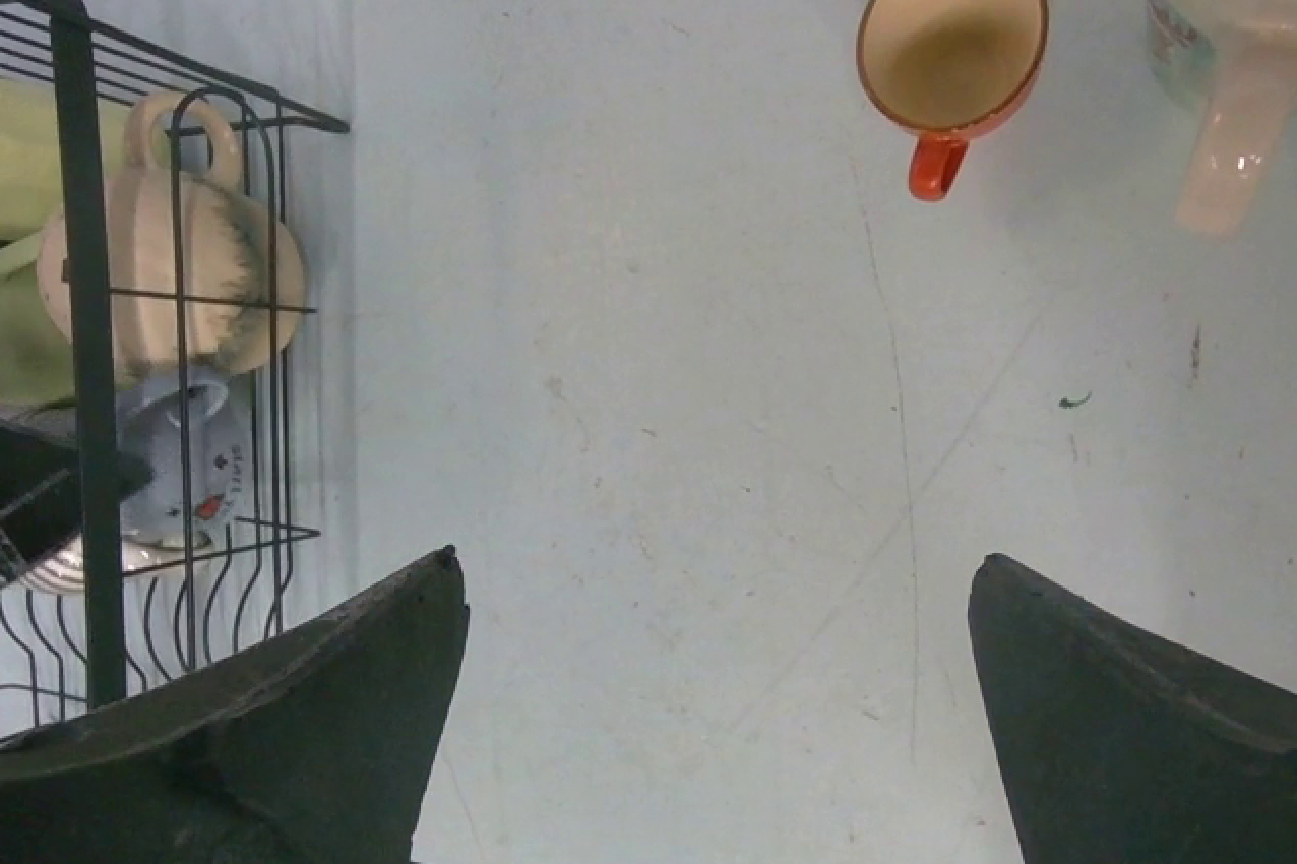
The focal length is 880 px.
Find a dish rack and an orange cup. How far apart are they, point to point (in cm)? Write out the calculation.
Dish rack: pixel (55, 684), depth ≈ 60.5 cm
Orange cup: pixel (954, 35), depth ≈ 33.8 cm
Gap in the image plane ≈ 64.0 cm
Depth gap = 60.5 - 33.8 = 26.7 cm
Straight-line distance = √(gap in the image plane² + depth gap²) = √(64.0² + 26.7²) = 69.3 cm
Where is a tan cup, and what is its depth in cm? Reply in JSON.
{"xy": [230, 289], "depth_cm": 40.1}
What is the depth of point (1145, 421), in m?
0.338
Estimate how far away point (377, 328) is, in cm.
47.1
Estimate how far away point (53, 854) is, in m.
0.058
